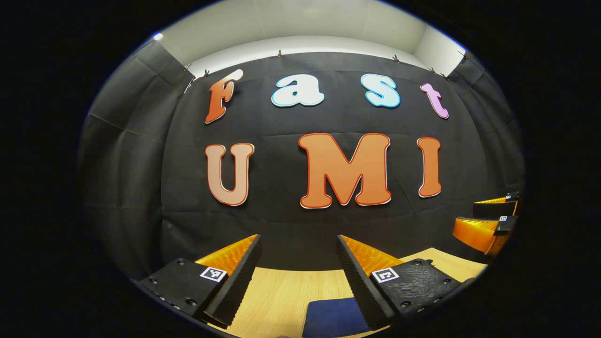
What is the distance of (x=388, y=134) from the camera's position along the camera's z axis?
49.3 centimetres

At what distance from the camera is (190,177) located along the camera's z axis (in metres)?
0.603

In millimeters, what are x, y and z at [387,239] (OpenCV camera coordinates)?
(350, 304, 472)

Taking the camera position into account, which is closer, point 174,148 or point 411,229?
point 411,229

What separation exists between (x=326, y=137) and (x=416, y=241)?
0.652m

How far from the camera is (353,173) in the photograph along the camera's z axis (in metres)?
0.515

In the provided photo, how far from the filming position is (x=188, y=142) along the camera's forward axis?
24.43 inches

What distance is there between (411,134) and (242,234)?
0.874 metres

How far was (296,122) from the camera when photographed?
571mm

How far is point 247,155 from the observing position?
599 mm

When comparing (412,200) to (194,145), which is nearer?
(412,200)

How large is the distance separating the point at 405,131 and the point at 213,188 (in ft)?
2.878

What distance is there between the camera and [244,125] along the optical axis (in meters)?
0.614

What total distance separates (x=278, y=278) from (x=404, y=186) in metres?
0.682

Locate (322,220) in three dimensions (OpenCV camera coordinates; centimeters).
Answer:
(9.1, 21.6, 56.8)

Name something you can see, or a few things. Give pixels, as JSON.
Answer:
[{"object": "jeans", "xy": [335, 317]}]

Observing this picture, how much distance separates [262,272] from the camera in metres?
0.541
